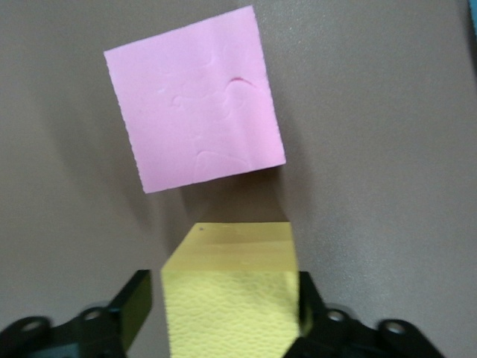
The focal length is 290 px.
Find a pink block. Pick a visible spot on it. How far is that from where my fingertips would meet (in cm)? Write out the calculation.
Where the fingertips would meet: pixel (222, 291), depth ≈ 16.4 cm
Pink block: pixel (194, 96), depth ≈ 11.3 cm
Forward = object depth - fingertip depth = 11.3 - 16.4 = -5.1 cm
Right of the fingertips ≈ -0.8 cm
Down from the fingertips ≈ -9.6 cm
Total distance = √(forward² + right² + down²) = √((-5.1)² + (-0.8)² + (-9.6)²) = 10.9 cm
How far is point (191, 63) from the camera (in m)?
0.110
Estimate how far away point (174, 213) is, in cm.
18.8
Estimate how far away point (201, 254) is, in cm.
14.1
